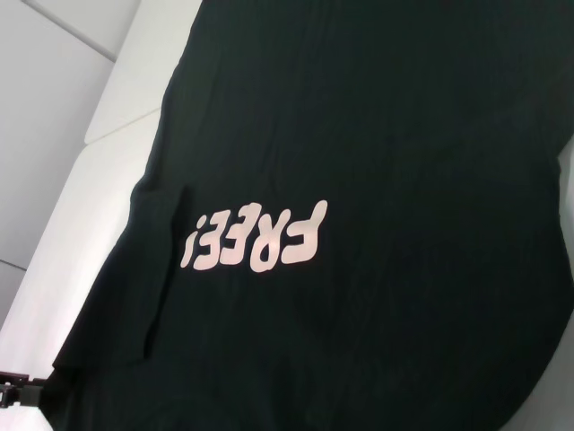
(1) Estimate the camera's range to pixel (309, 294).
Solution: Approximately 14 in.
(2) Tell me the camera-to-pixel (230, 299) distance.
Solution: Approximately 16 in.
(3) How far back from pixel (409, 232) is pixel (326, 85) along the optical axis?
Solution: Approximately 5 in.
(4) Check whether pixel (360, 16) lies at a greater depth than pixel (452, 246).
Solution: Yes.
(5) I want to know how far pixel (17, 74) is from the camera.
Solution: Approximately 34 in.
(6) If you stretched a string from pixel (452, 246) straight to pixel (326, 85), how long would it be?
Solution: Approximately 8 in.
